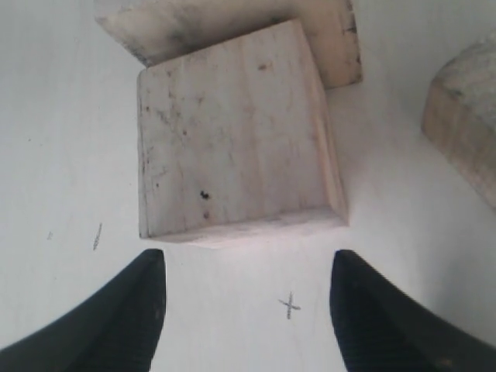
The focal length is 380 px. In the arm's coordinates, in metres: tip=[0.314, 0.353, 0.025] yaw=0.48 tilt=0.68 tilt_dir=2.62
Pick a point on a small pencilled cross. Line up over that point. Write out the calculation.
Small pencilled cross: pixel (288, 304)
Where the gripper would land: (285, 267)
Gap right in the picture ~ 0.002 m
Gap up in the picture ~ -0.014 m
Picture right, in the arm's axes = (cos(yaw), sin(yaw)) = (cos(0.48), sin(0.48)) = (0.887, 0.462)
Picture up, in the arm's axes = (-sin(yaw), cos(yaw)) = (-0.462, 0.887)
Move = gap right * picture right + gap up * picture up = 0.002 * (0.887, 0.462) + (-0.014) * (-0.462, 0.887) = (0.008, -0.011) m
Target = tip + move = (0.314, 0.353) + (0.008, -0.011) = (0.322, 0.342) m
Distance to move = sqrt(0.008**2 + (-0.011)**2) = 0.014 m
Already lined up (within 0.02 m)? 0.014 < 0.02, so yes
